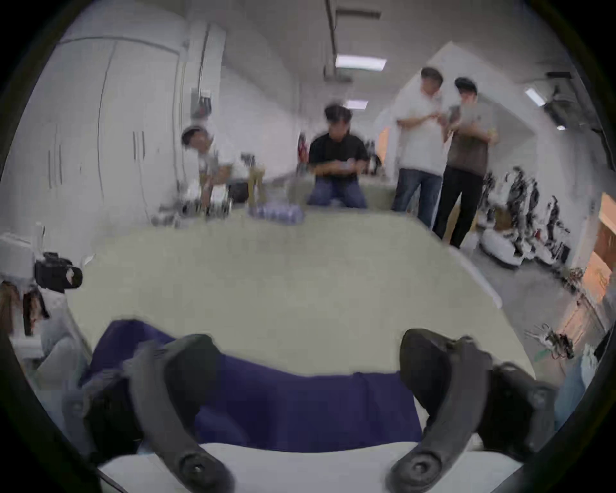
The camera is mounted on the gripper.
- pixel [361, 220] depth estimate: 1042mm
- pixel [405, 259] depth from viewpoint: 616mm
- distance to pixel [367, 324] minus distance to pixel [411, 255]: -284mm
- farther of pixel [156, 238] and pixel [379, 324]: pixel [156, 238]
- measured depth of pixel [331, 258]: 627mm
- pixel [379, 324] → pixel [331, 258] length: 307mm
